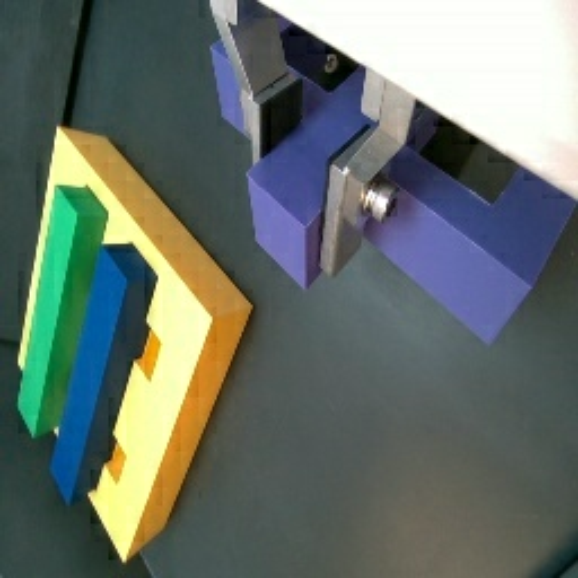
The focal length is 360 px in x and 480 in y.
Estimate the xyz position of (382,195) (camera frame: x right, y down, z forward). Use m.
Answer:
(0.034, -0.025, 0.120)

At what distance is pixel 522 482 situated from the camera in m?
0.209

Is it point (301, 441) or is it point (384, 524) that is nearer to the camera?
point (384, 524)

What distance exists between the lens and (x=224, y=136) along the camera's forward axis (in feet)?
0.996

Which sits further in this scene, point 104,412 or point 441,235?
point 104,412

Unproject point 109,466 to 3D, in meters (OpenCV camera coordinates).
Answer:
(-0.172, 0.130, 0.349)

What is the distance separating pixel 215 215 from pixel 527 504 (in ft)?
0.899

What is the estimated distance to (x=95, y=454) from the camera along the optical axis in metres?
0.331

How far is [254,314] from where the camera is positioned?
30.3 centimetres

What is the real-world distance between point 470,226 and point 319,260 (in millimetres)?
59

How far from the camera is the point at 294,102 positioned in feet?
0.490

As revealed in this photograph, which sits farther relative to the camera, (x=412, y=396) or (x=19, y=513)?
(x=19, y=513)

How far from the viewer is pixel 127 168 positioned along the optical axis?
35.4cm

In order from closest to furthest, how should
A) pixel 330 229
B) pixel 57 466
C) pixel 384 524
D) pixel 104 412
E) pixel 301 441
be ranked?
pixel 330 229
pixel 384 524
pixel 301 441
pixel 104 412
pixel 57 466

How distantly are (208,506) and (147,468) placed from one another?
2.97 inches

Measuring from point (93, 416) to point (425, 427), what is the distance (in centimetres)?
26.8

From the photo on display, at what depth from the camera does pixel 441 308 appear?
22.5 cm

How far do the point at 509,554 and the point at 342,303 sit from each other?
156 mm

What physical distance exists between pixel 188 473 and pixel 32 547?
19.8 centimetres

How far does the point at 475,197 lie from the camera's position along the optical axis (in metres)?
0.136

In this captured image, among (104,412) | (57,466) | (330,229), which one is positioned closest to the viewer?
(330,229)

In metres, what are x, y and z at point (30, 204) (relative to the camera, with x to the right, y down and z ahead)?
(-0.318, -0.083, 0.442)

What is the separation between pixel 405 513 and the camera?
248 mm
